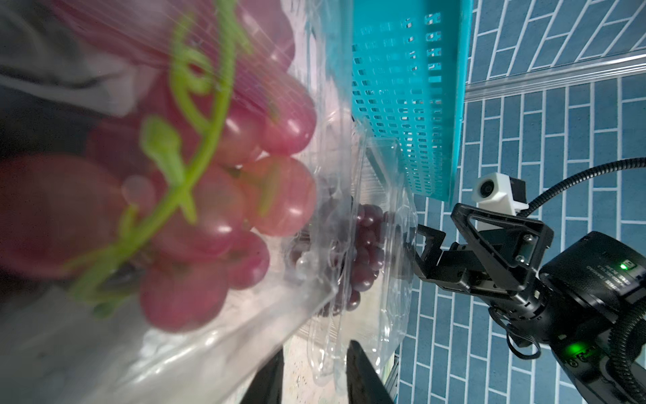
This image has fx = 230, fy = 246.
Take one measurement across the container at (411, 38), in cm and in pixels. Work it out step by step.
True span ~ 9.5 cm
Opposite edges: (353, 95), (463, 101)
Span in the image = sqrt((463 - 353)**2 + (101 - 95)**2) = 110 px
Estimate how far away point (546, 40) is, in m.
0.48
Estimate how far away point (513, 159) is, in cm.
58.9
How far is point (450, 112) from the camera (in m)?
0.18
